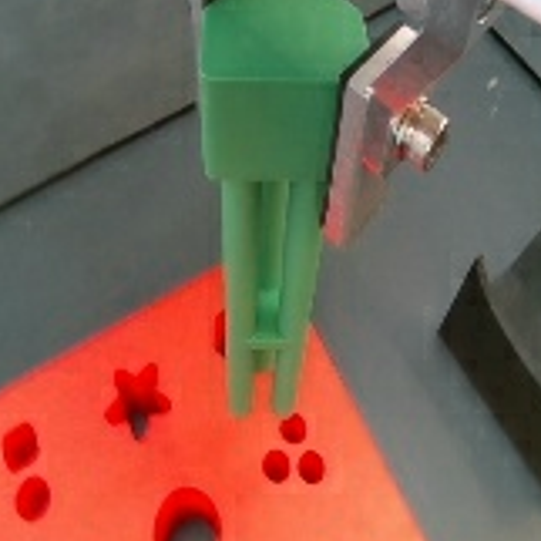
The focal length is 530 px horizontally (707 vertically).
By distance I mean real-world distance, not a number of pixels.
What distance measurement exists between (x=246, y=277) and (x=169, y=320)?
16.4cm

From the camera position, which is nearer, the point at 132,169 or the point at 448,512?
the point at 448,512

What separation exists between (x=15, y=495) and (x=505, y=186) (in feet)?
1.372

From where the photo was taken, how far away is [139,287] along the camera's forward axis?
40.2 cm

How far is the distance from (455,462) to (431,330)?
7.5 cm

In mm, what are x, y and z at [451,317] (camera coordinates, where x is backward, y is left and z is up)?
(-381, -129, -25)

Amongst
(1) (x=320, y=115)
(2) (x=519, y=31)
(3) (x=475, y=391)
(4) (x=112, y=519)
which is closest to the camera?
(1) (x=320, y=115)

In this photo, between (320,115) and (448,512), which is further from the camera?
(448,512)

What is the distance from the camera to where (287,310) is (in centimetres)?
19.4

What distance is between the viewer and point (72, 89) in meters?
0.430

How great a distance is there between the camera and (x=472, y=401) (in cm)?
38.0

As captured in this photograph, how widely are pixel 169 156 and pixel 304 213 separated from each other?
0.317 meters

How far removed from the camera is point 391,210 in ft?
1.465

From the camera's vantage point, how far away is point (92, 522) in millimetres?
283

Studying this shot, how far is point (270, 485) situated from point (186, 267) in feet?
0.529

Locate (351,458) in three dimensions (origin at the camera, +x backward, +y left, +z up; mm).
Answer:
(-307, -46, -81)

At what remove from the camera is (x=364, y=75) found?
117 millimetres

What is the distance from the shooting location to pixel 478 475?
14.12 inches

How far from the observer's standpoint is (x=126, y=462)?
0.977 ft

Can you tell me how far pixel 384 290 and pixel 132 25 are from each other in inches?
10.59

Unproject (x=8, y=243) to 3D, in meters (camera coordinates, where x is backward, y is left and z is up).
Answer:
(-0.411, 0.209, 0.016)

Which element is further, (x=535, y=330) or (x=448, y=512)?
(x=535, y=330)

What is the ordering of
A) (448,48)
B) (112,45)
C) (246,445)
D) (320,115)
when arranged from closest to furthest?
(448,48)
(320,115)
(246,445)
(112,45)
